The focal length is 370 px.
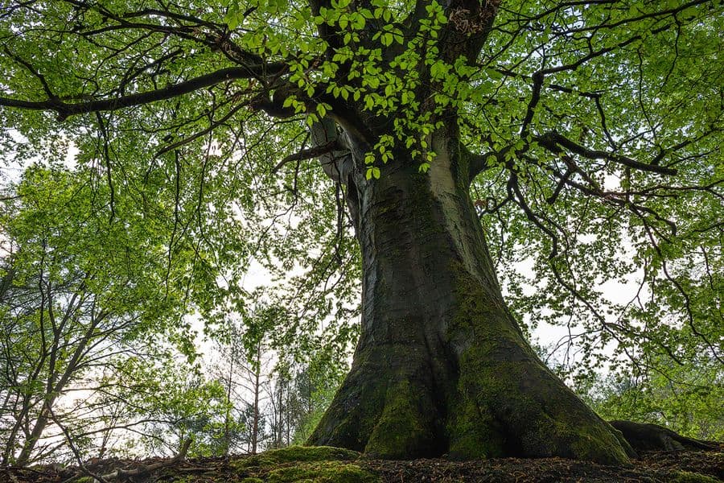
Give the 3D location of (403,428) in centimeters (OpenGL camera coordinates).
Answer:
(31, -138, -269)

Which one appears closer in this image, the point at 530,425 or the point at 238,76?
the point at 530,425

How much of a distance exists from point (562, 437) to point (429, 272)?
1.74m

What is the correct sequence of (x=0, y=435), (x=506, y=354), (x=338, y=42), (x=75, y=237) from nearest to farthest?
(x=506, y=354)
(x=338, y=42)
(x=0, y=435)
(x=75, y=237)

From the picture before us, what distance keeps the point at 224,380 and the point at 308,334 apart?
42.3 ft

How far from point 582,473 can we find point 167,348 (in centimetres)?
1356

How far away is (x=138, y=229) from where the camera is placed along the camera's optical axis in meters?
9.12

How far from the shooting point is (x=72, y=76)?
6195 millimetres

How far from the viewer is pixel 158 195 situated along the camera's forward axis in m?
8.60

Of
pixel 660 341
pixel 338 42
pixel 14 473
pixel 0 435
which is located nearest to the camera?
pixel 14 473

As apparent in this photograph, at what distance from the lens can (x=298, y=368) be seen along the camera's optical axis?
1741 centimetres

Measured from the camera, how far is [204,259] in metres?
6.17

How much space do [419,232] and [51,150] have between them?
30.3 feet

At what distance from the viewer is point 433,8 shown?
121 inches

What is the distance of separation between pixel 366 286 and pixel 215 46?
9.16 feet

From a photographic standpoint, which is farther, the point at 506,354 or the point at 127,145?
the point at 127,145

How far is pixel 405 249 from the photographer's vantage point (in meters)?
3.89

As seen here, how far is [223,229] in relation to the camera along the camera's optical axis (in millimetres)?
7555

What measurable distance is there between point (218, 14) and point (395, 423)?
6.91 meters

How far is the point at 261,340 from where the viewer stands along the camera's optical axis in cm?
709

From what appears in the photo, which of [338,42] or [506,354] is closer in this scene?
[506,354]

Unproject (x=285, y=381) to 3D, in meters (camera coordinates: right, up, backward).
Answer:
(-3.73, -6.84, -17.92)

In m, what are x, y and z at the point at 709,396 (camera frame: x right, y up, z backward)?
(5.85, -2.60, -6.15)
